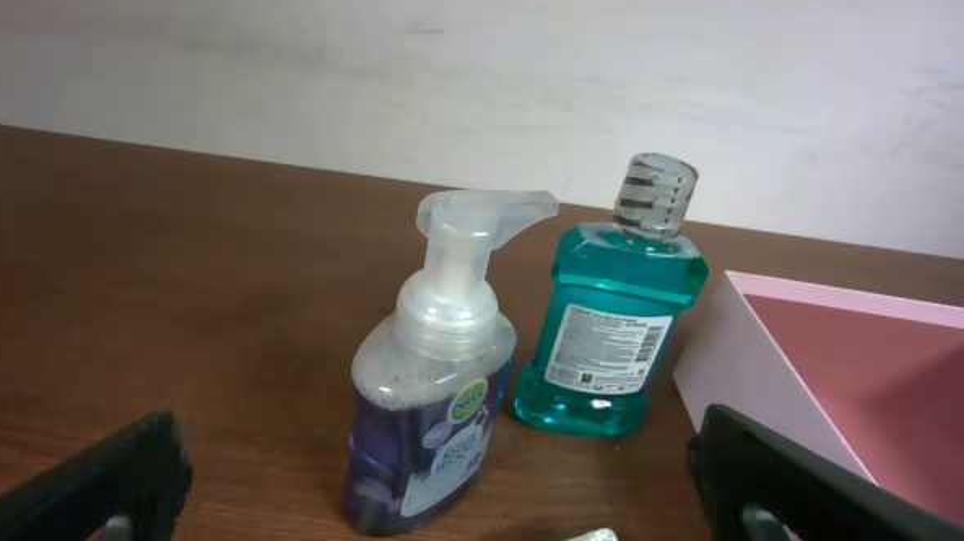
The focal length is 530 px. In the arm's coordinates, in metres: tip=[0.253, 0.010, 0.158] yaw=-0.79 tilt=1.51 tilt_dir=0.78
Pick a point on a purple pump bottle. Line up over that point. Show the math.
Purple pump bottle: at (428, 395)
Going straight down, the gripper lands: below the picture
Error right in the picture ≈ 0.005 m
Error up in the picture ≈ 0.084 m
Picture right, in the arm's axes = (cos(yaw), sin(yaw)) = (cos(-0.79), sin(-0.79)) = (0.704, -0.710)
Picture up, in the arm's axes = (-sin(yaw), cos(yaw)) = (0.710, 0.704)
Move = error right × picture right + error up × picture up = 0.005 × (0.704, -0.710) + 0.084 × (0.710, 0.704) = (0.063, 0.056) m
New position = tip + move = (0.253, 0.010) + (0.063, 0.056) = (0.316, 0.066) m
Distance to move = √(0.063² + 0.056²) = 0.084 m
Lined up before the move (within 0.02 m)? 0.084 ≥ 0.02, so no
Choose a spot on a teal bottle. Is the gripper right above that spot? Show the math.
Teal bottle: at (608, 322)
Going straight down, the gripper lands: below the picture
Error right in the picture ≈ 0.097 m
Error up in the picture ≈ 0.153 m
Picture right, in the arm's axes = (cos(yaw), sin(yaw)) = (cos(-0.79), sin(-0.79)) = (0.704, -0.710)
Picture up, in the arm's axes = (-sin(yaw), cos(yaw)) = (0.710, 0.704)
Move = error right × picture right + error up × picture up = 0.097 × (0.704, -0.710) + 0.153 × (0.710, 0.704) = (0.177, 0.039) m
New position = tip + move = (0.253, 0.010) + (0.177, 0.039) = (0.430, 0.049) m
Distance to move = √(0.177² + 0.039²) = 0.181 m
Lined up (within 0.02 m)? 0.181 ≥ 0.02, so no
